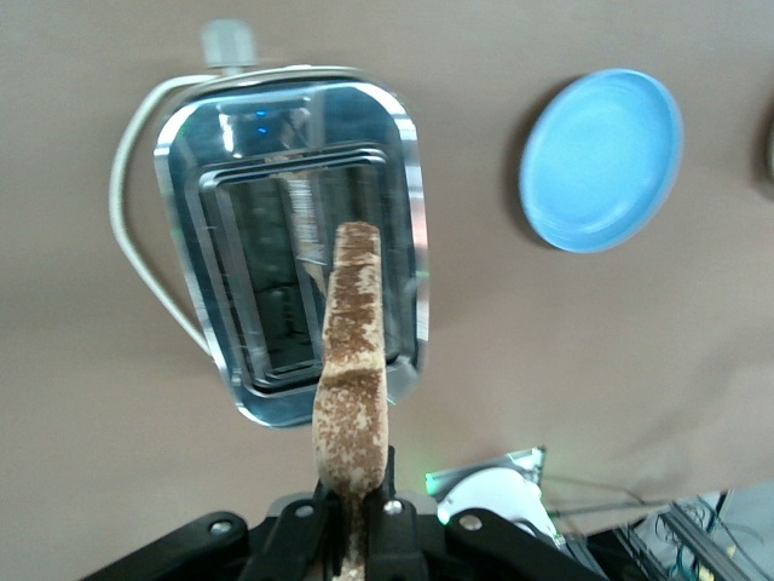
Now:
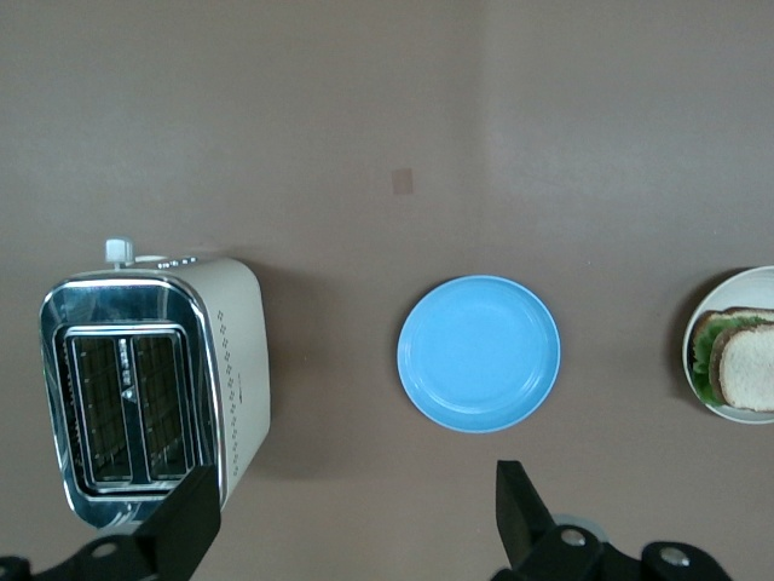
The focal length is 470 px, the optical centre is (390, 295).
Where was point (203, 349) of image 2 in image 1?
[408, 175]
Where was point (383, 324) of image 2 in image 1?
[498, 143]
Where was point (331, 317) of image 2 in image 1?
[440, 141]
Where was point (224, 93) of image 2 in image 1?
out of view
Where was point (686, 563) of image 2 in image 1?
on the gripper
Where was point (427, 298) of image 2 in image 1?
[556, 102]
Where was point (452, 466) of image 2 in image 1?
[558, 290]
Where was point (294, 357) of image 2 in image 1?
hidden
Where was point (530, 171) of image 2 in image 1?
out of view
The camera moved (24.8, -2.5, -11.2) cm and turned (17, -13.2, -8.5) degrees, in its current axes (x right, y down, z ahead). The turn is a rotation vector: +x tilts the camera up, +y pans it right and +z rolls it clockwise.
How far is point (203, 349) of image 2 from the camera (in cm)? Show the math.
In image 1: (408, 175)
Lens distortion: small
With the camera's turn undone = (408, 175) rotated by (-17, 13.2, 8.5) degrees = (525, 327)
Disparity in x = 525 - 203 = 322 px
Pixels from centre = 525 - 390 = 135 px
Depth = (focal length * move right - pixels from centre * move ahead) / disparity = (470 * 24.8 - 135 * (-11.2)) / 322 = (11656 - (-1512)) / 322 = 13168 / 322 = 40.9 cm
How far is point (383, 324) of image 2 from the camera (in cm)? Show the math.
In image 1: (498, 143)
Lens distortion: small
With the camera's turn undone = (498, 143) rotated by (-17, 13.2, 8.5) degrees = (625, 307)
Disparity in x = 625 - 383 = 242 px
Pixels from centre = 625 - 390 = 235 px
Depth = (focal length * move right - pixels from centre * move ahead) / disparity = (470 * 24.8 - 235 * (-11.2)) / 242 = (11656 - (-2632)) / 242 = 14288 / 242 = 59.0 cm
